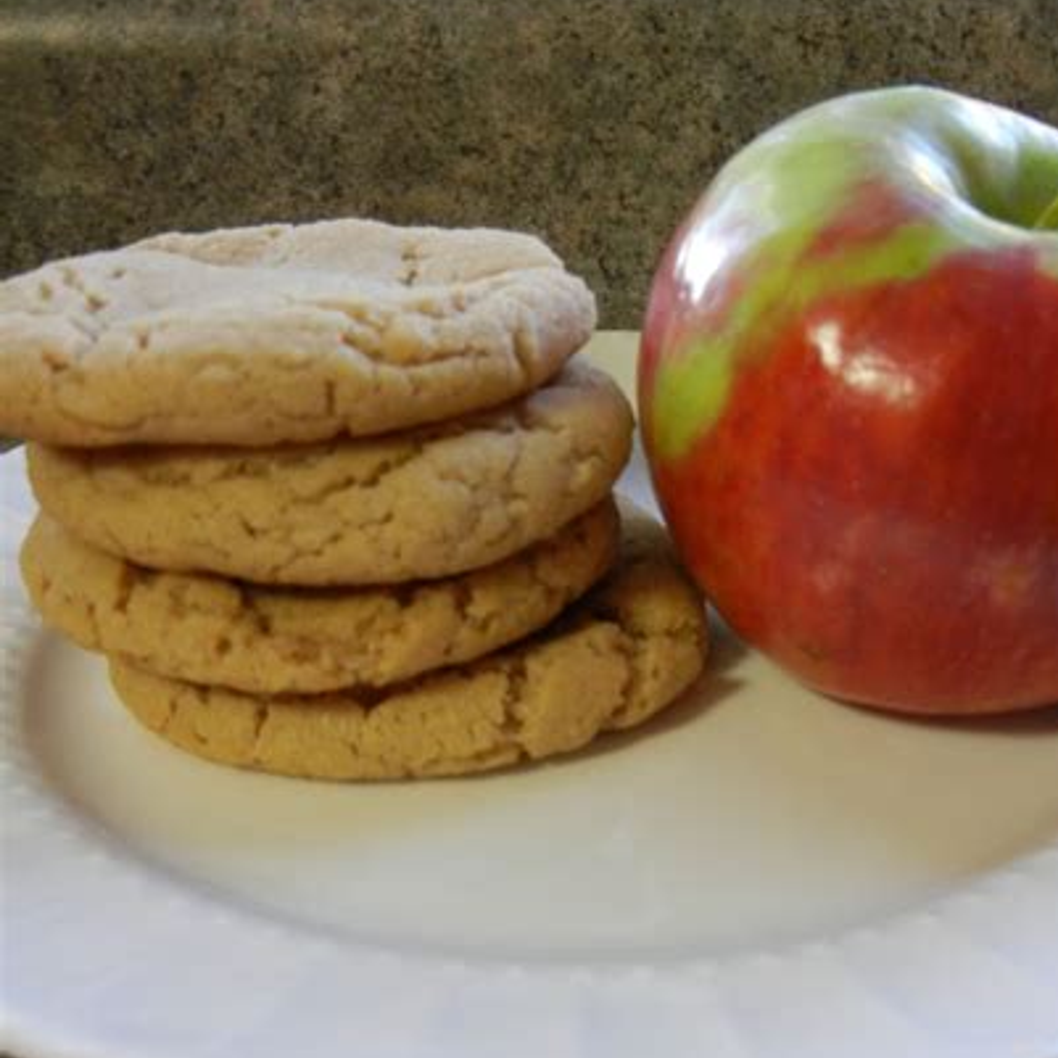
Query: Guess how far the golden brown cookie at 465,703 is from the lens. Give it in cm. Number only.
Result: 33.9
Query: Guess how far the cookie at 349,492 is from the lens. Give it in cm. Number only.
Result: 32.1
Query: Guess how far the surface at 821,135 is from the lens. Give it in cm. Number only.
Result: 34.4
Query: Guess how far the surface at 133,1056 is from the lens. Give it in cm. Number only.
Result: 27.9
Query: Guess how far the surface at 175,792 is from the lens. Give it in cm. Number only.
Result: 34.1
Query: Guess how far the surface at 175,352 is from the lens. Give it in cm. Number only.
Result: 31.2
